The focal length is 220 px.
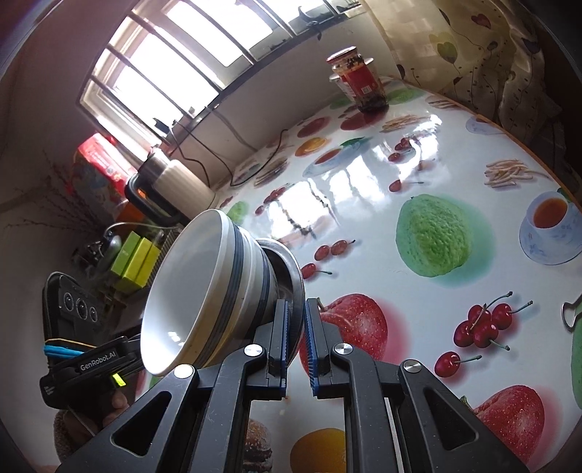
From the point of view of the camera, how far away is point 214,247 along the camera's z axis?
0.510ft

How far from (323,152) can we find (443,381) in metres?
0.382

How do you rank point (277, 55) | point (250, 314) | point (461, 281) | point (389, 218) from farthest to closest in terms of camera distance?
point (277, 55)
point (389, 218)
point (461, 281)
point (250, 314)

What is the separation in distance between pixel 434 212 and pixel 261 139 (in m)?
0.606

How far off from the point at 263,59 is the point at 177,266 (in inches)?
24.08

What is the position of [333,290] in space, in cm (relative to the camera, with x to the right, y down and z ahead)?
(4.0, 4.0, 20.7)

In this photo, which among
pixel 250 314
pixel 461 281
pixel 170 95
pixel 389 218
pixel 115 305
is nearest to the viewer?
pixel 250 314

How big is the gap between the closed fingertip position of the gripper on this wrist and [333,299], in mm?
82

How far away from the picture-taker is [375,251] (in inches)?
7.84

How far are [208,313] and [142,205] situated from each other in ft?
1.588

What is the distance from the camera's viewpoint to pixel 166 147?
2.178ft

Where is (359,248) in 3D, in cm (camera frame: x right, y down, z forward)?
(6.8, 0.1, 21.4)

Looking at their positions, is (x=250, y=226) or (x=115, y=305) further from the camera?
(x=115, y=305)

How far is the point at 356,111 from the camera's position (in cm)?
40.3

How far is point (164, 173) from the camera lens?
0.478 metres

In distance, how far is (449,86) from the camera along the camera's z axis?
0.311 meters

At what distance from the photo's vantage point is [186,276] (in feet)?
0.539

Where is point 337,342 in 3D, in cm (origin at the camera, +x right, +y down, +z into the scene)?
(1.9, 3.9, 8.5)

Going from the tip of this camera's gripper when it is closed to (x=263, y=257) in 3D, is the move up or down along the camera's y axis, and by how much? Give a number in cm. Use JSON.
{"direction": "up", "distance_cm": 3.1}

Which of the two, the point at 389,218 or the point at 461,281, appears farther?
the point at 389,218

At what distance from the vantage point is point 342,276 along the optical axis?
0.209 metres

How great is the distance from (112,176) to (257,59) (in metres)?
0.611

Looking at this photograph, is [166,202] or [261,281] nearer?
[261,281]

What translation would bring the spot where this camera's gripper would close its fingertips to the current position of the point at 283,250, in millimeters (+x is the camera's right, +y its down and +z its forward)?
(-6, -34, 24)

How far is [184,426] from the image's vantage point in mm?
44

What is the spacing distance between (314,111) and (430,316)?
621 millimetres

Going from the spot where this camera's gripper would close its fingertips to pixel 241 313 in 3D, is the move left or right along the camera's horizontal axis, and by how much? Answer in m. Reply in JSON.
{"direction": "left", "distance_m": 0.023}
